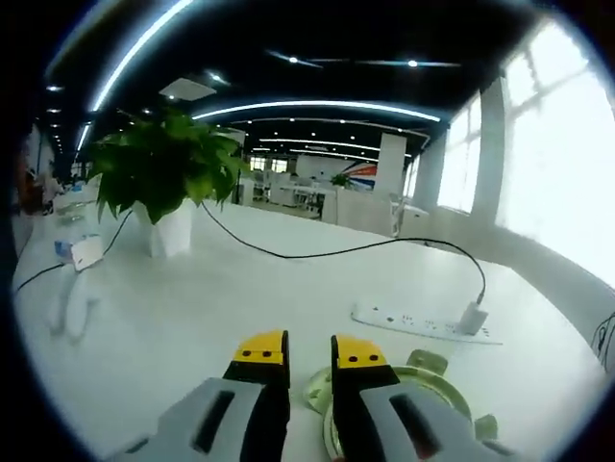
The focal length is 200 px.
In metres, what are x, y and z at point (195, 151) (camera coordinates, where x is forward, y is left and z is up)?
(0.268, 0.206, 0.143)

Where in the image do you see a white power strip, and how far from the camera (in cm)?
(423, 322), 29.2 cm

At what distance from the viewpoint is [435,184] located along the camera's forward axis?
12.299 feet

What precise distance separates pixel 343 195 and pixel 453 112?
3.398 metres

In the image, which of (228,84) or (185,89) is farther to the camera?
(228,84)

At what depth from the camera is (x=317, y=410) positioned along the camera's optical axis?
14.0 cm

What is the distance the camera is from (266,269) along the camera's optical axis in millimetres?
407

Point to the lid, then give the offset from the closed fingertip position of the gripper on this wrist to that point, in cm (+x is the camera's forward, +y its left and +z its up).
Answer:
(444, 390), offset (2.1, -13.0, -11.7)

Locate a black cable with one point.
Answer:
(327, 254)

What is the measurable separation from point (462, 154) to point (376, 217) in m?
2.452

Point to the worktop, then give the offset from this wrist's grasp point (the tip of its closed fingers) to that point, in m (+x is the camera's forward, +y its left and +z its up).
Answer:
[192,318], offset (0.097, 0.187, -0.055)

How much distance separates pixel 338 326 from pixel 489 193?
223.8 centimetres

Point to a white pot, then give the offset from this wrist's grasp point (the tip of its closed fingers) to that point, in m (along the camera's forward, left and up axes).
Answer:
[169,234], offset (0.219, 0.332, 0.063)

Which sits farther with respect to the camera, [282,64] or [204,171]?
[282,64]

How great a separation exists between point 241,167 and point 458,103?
3819 millimetres

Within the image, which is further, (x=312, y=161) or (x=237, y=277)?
(x=312, y=161)

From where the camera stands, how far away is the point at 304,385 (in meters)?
0.169

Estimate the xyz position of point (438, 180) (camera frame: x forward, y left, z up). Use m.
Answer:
(3.607, -2.470, 1.201)

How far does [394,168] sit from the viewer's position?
4.689 meters

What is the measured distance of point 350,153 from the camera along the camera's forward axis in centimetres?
476.8

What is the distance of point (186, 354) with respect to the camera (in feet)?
0.541

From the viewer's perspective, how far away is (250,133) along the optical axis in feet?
15.485
